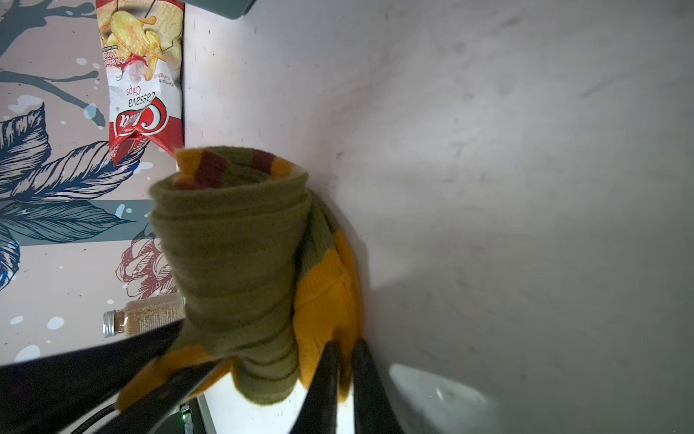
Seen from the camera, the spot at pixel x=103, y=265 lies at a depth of 20.7 inches.
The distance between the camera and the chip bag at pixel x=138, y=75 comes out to 16.4 inches.
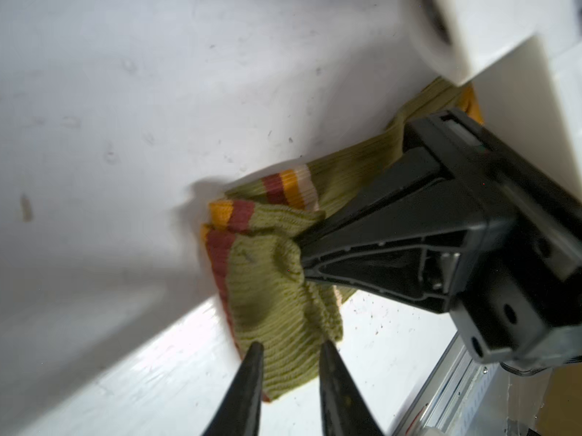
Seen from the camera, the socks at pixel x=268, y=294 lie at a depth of 4.4 inches.
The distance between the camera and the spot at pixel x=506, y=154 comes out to 3.7 inches.
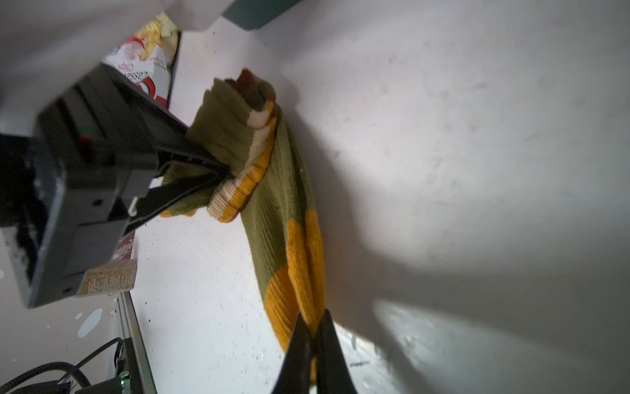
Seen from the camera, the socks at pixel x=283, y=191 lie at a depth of 4.7 inches.
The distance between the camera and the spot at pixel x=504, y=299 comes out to 2.6 inches.
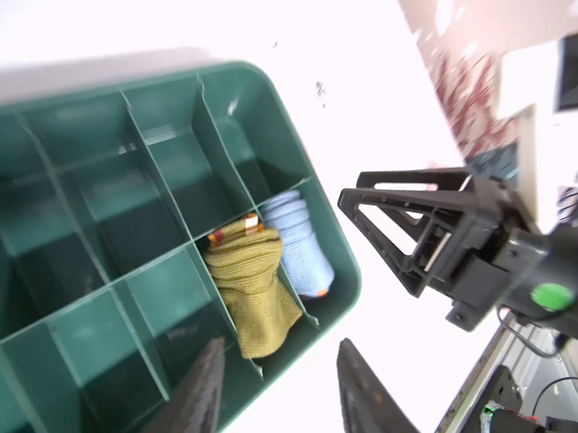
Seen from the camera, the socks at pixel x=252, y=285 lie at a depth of 7.4 inches.
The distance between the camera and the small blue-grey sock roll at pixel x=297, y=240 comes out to 8.7 inches.
